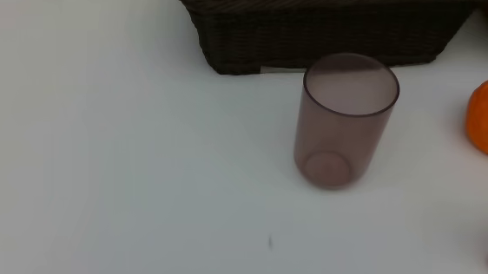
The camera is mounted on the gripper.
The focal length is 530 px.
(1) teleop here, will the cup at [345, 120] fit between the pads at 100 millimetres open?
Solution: yes
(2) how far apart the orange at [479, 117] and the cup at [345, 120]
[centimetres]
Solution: It comes to 16.6 centimetres.
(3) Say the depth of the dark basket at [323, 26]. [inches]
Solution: About 19.0 inches.
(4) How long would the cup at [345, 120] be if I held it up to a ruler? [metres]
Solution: That's around 0.110 metres.
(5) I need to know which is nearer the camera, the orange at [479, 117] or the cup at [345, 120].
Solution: Looks like the cup.
